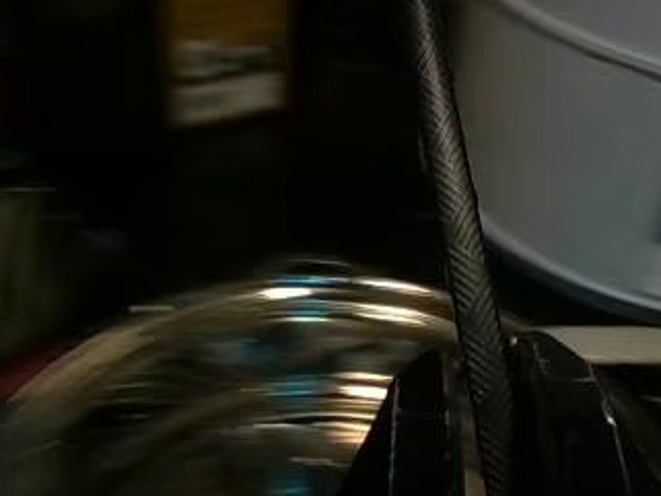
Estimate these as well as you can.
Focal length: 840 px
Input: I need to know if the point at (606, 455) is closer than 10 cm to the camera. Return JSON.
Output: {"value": true}
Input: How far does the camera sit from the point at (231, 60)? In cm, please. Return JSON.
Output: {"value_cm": 42.9}
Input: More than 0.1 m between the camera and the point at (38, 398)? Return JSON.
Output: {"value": true}
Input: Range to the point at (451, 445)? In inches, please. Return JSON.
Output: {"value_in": 3.2}
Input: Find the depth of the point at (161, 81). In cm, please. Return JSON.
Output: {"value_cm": 40.8}
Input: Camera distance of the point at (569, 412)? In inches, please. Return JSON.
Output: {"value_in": 3.3}
